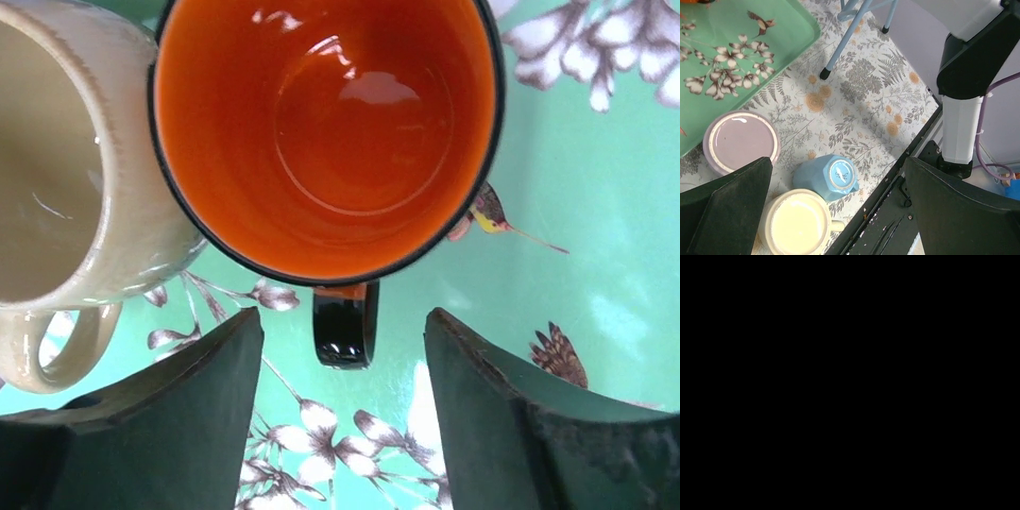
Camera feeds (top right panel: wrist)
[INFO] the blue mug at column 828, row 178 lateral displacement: left: 18 mm
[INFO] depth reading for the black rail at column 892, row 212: 518 mm
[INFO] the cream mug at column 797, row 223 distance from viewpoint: 326 mm
